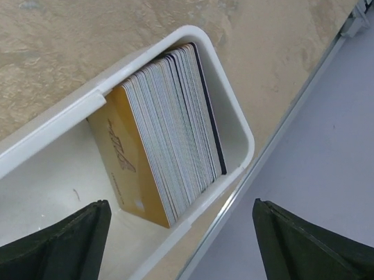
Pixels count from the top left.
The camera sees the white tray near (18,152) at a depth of 121 millimeters.
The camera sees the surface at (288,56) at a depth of 307 millimeters.
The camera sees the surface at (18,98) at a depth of 172 millimeters.
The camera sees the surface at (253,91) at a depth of 283 millimeters.
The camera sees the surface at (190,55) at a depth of 168 millimeters.
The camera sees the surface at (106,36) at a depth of 196 millimeters.
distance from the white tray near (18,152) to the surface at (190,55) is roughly 100 millimeters
